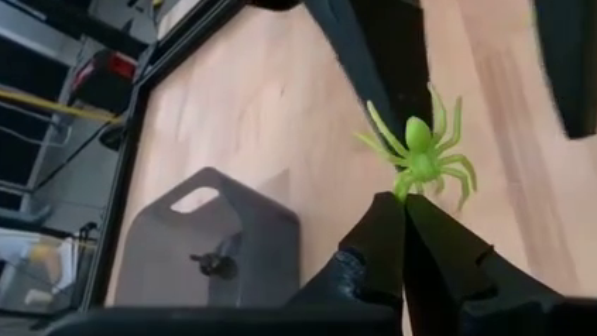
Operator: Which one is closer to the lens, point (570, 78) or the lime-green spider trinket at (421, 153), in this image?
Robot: point (570, 78)
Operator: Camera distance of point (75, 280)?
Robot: roughly 311.4 centimetres
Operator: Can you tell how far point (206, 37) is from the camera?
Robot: roughly 67.4 centimetres
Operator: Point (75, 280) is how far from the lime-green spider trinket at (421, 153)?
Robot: roughly 340.3 centimetres
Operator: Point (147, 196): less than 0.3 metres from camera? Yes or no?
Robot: no
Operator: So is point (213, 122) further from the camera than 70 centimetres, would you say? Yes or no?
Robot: no
